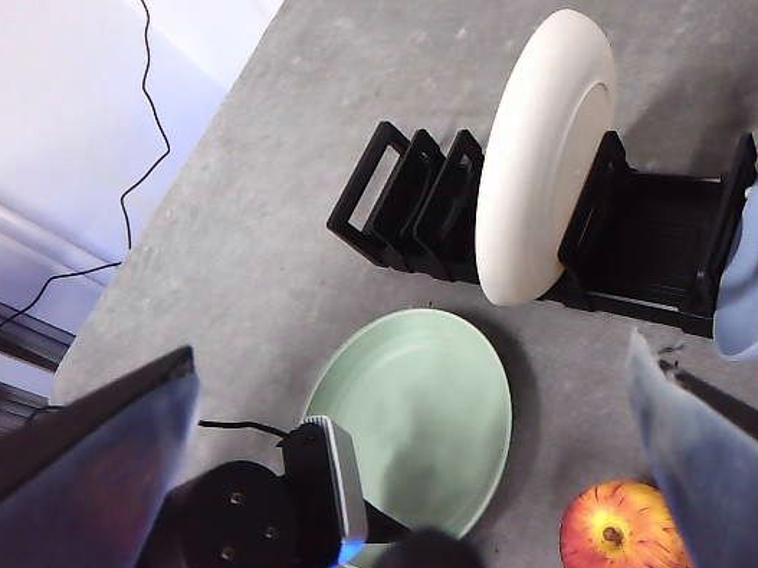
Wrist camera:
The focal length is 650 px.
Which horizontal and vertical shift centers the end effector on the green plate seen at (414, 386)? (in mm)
2 millimeters left and 237 millimeters down.
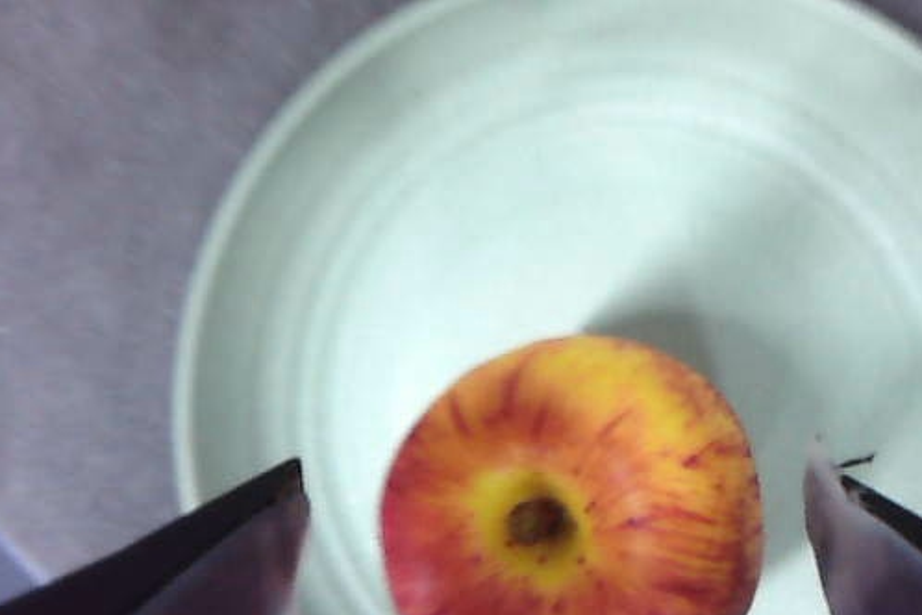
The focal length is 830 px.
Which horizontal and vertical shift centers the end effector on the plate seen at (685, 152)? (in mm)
29 millimeters right and 39 millimeters up.
